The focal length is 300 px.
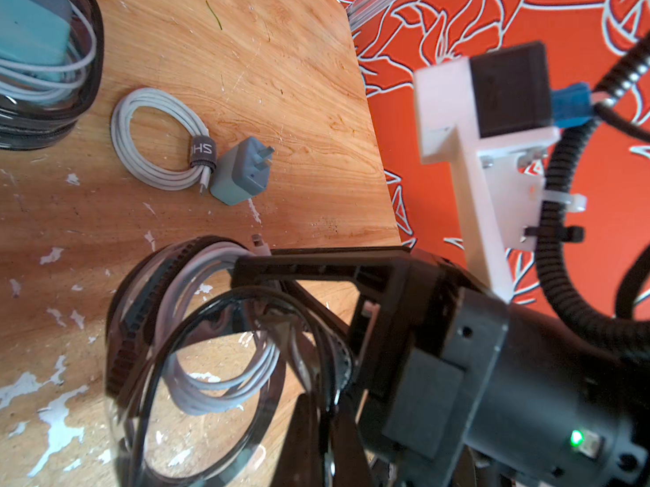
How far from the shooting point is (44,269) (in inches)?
6.35

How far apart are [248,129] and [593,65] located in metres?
0.579

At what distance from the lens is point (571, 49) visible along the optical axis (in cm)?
49.8

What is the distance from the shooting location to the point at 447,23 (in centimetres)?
59.9

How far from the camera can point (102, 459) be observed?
16.4 cm

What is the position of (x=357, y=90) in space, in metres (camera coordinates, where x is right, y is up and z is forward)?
(0.065, 0.284, 0.586)

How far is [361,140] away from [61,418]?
51.6 centimetres

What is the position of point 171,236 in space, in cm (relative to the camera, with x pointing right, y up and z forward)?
(-11.3, 0.5, 22.3)

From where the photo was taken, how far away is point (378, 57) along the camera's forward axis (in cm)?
68.2

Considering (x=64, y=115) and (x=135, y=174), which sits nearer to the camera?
(x=64, y=115)

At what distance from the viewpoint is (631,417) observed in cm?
9.3

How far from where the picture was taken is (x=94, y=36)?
17.4 centimetres

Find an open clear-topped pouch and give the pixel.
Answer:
[139,334]

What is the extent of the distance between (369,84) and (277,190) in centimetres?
50.0

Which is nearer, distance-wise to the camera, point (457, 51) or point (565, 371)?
point (565, 371)

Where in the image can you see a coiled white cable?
(217, 389)

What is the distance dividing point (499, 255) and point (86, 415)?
21.6 centimetres

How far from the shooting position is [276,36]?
0.394 metres

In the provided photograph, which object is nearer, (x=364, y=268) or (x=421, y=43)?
(x=364, y=268)
